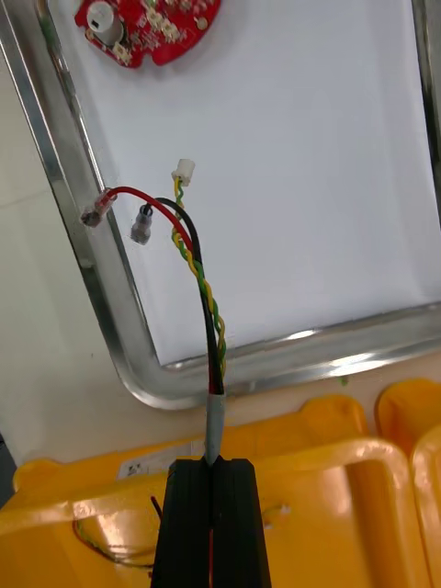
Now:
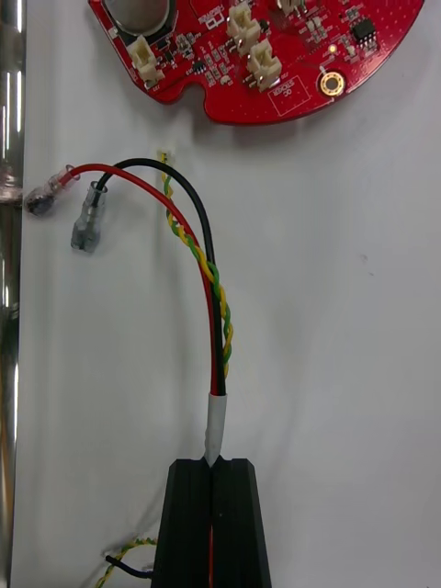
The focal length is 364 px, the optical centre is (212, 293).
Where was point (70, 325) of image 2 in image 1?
[135, 197]
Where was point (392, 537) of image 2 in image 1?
[350, 253]
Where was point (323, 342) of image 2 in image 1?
[261, 154]
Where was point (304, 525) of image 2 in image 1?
[297, 264]
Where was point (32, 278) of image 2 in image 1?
[110, 181]
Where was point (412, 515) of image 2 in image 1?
[356, 236]
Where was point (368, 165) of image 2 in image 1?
[243, 54]
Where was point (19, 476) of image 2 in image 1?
[140, 290]
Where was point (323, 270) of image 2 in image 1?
[244, 116]
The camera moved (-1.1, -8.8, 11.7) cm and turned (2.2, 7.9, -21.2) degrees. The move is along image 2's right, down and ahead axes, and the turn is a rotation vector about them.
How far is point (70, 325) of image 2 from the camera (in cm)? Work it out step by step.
Same point in image 1: (135, 197)
Lens distortion: small
Without the rotation = (135, 197) rotated by (-2.2, -7.9, 21.2) degrees = (122, 178)
Shift in y = 178 − 325 = -147 px
Pixels from centre = 178 − 293 = -115 px
Depth = (focal length × move down − pixels from centre × move ahead) ÷ shift = (364 × (-8.8) − (-115) × 11.7) ÷ (-147) = (-3203.2 − (-1345.5)) ÷ (-147) = -1857.7 ÷ (-147) = 12.6 cm
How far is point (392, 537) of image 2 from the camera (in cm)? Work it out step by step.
Same point in image 1: (350, 253)
Lens distortion: small
Without the rotation = (350, 253) rotated by (-2.2, -7.9, 21.2) degrees = (298, 310)
Shift in y = 310 − 537 = -227 px
Pixels from centre = 310 − 293 = 17 px
Depth = (focal length × move down − pixels from centre × move ahead) ÷ shift = (364 × (-8.8) − 17 × 11.7) ÷ (-227) = (-3203.2 − 198.9) ÷ (-227) = -3402.1 ÷ (-227) = 15.0 cm
